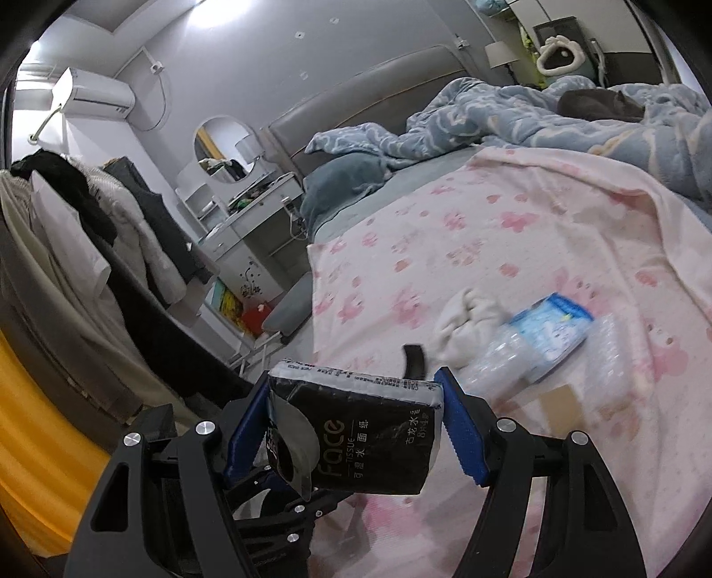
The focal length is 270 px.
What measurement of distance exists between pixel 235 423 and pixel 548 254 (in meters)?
0.312

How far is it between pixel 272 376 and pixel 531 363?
0.154m

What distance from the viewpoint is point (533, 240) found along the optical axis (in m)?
0.270

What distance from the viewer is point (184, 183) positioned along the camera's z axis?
154.1 cm

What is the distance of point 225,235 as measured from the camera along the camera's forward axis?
1.518 meters

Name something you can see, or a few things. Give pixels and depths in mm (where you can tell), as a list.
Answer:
- blue label (543, 336): 173 mm
- grey cat (601, 105)

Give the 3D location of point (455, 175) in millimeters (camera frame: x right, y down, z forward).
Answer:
(246, -307, 595)

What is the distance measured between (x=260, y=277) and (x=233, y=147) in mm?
950

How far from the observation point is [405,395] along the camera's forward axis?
3.83 inches

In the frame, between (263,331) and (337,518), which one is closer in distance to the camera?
(337,518)

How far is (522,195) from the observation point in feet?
1.140

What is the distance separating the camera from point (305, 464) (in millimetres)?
91

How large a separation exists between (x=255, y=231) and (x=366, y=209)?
118.3 cm

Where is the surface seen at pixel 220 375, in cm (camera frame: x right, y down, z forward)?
(-34.7, 19.4, 62.3)

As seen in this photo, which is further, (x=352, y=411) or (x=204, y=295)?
(x=204, y=295)

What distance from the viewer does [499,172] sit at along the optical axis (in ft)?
1.430

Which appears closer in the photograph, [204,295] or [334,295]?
[334,295]

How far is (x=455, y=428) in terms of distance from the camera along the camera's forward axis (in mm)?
86
